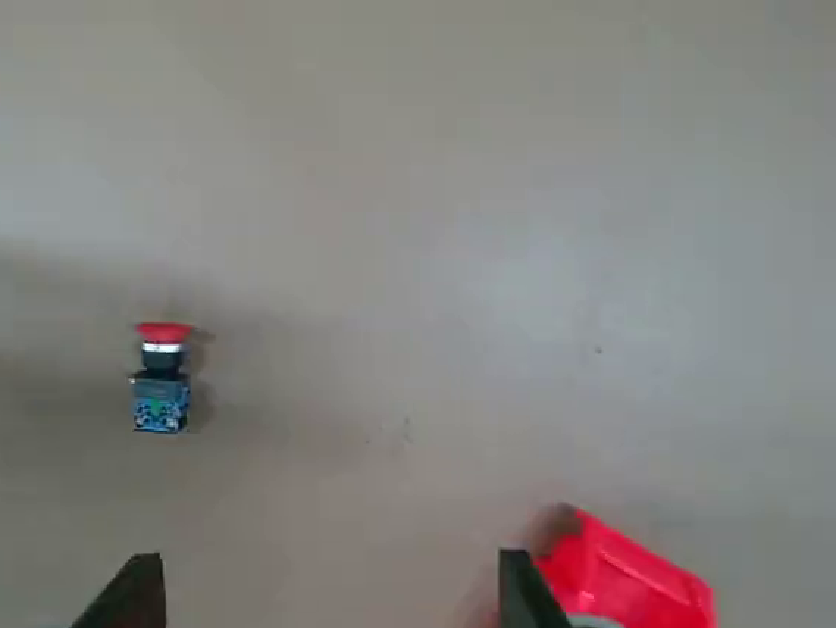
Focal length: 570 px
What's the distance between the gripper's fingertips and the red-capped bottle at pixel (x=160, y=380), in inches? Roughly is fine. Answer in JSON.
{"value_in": 11}

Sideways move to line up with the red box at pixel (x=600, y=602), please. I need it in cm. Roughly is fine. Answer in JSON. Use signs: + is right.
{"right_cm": 18}

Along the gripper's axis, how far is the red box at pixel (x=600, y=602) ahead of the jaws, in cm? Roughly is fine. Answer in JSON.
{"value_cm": 24}

